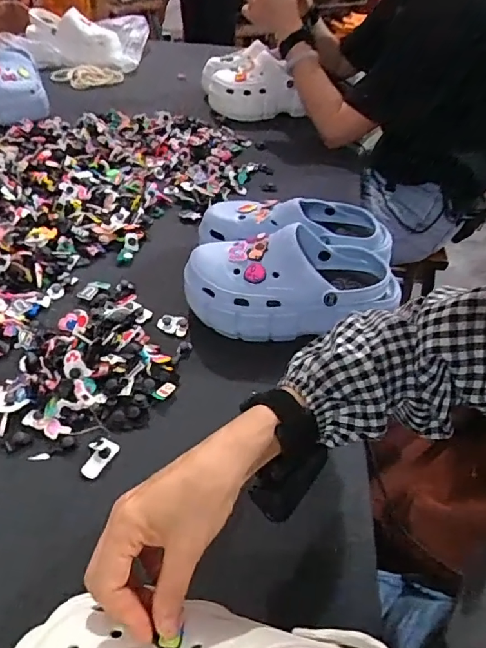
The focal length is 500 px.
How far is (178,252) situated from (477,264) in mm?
1863

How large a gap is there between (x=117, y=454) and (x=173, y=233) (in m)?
0.390

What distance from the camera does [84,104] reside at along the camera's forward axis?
123.5 centimetres

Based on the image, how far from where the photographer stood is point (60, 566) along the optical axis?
417mm

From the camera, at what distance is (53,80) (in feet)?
3.910

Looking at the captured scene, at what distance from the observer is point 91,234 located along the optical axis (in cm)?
72.7

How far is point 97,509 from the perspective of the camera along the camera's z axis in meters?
0.452

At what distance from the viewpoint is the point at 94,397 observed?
521mm

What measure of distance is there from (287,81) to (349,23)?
5.301 feet

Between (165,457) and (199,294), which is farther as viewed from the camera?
(199,294)

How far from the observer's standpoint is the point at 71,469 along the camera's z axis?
471 mm

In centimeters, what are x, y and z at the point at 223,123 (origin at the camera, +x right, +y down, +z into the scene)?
(-4.2, -42.6, 105.6)

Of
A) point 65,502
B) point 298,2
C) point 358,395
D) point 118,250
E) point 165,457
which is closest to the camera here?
point 358,395

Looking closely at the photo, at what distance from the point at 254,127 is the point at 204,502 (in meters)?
0.929

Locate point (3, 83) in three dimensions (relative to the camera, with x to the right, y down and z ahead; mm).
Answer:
(-471, -473, 974)

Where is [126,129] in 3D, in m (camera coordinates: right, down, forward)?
(-0.237, -0.395, 1.004)

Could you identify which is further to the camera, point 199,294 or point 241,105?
point 241,105

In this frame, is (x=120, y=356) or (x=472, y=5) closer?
(x=120, y=356)

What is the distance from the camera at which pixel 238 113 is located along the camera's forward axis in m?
1.072

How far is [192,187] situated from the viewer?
838mm

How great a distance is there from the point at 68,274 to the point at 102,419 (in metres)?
0.247

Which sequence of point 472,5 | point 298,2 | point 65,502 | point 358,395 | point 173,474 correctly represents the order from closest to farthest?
point 173,474 → point 358,395 → point 65,502 → point 472,5 → point 298,2

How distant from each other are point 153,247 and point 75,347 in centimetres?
22.7
